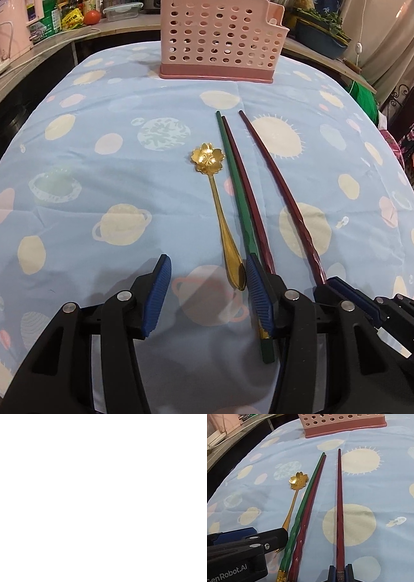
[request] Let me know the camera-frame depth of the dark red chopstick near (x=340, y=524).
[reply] 14.7 cm.
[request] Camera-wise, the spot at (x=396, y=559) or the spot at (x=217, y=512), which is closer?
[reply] The spot at (x=396, y=559).
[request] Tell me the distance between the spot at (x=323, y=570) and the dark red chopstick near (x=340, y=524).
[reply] 4.7 cm.
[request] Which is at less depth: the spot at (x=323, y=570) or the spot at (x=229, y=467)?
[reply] The spot at (x=323, y=570).
